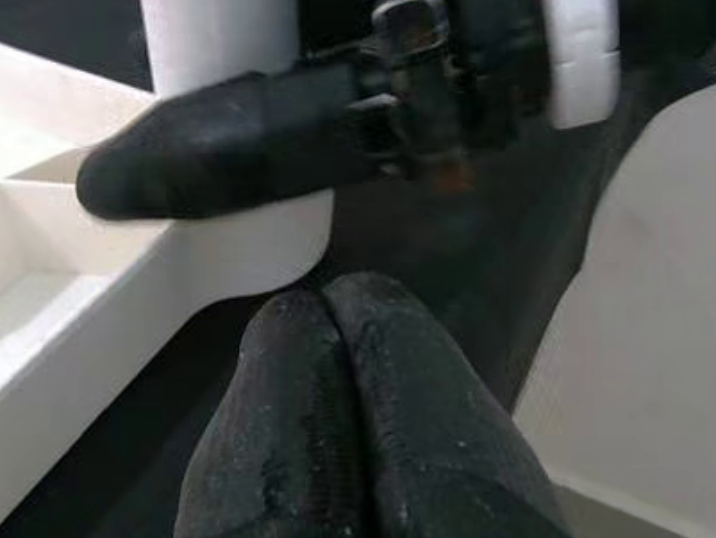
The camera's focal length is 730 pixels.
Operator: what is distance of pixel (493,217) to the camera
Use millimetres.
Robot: 245
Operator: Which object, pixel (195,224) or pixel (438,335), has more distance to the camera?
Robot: pixel (195,224)
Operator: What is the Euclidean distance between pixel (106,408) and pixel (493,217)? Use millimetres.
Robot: 136
